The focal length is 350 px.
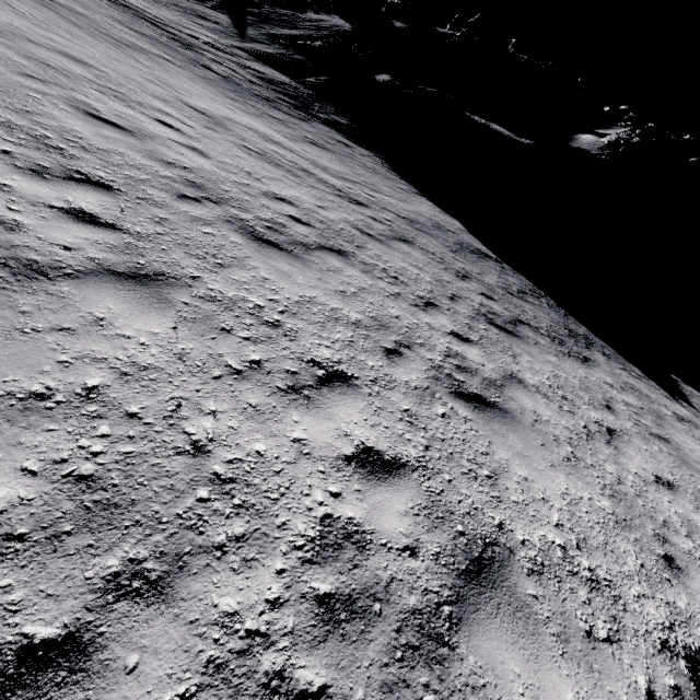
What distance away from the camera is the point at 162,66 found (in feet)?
43.0

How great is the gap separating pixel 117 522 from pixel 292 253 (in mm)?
4814

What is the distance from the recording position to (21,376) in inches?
88.4

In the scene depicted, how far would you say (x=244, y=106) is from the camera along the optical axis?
14.7m

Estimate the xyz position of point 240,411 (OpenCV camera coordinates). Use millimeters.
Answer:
(-899, 506, 2863)

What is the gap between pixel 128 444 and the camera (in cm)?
224

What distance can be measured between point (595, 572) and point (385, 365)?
2.98 meters

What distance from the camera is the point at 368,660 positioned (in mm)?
1963

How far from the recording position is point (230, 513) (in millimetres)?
2213

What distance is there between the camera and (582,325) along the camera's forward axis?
12742 mm

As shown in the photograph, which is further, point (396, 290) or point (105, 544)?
point (396, 290)

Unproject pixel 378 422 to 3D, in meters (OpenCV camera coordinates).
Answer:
(0.30, 0.75, 3.61)

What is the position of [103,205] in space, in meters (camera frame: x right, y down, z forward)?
(-3.03, -1.78, 4.30)

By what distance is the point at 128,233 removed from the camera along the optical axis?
4.09 m

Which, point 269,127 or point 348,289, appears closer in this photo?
point 348,289

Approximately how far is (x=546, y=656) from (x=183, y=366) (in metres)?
3.49

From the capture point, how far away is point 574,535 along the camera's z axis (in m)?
3.71

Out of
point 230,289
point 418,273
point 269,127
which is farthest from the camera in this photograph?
point 269,127

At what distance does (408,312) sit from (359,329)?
1750 mm

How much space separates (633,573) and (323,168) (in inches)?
537

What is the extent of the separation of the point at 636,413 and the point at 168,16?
32697 mm

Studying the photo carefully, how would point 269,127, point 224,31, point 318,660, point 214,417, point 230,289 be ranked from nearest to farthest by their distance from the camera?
point 318,660, point 214,417, point 230,289, point 269,127, point 224,31

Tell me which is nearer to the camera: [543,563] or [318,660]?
[318,660]
